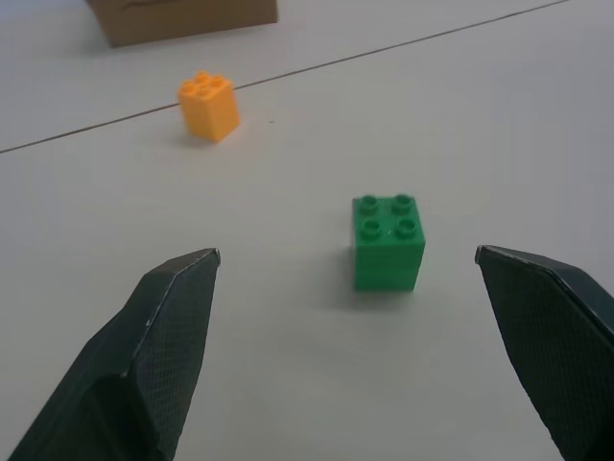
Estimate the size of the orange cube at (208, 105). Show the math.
Real span ≈ 5.2 cm
Endpoints: (200, 72), (217, 141)
Apparent span = sqrt((217 - 200)^2 + (141 - 72)^2) = 71 px
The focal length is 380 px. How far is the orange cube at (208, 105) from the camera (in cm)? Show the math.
Depth = focal length * real span / apparent span = 380 * 5.2 / 71 = 27.8 cm
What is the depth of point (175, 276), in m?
0.073
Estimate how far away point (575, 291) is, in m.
0.067
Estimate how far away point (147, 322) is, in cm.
6.2
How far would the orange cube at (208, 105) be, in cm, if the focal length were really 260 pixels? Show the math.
Depth = focal length * real span / apparent span = 260 * 5.2 / 71 = 19.0 cm
